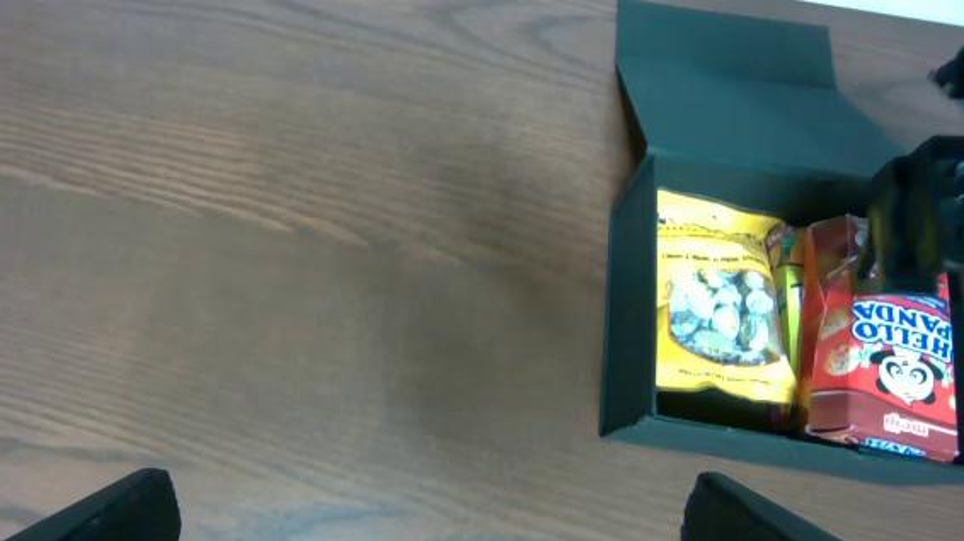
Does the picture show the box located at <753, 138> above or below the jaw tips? Above.
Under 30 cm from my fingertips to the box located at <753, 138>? Nope.
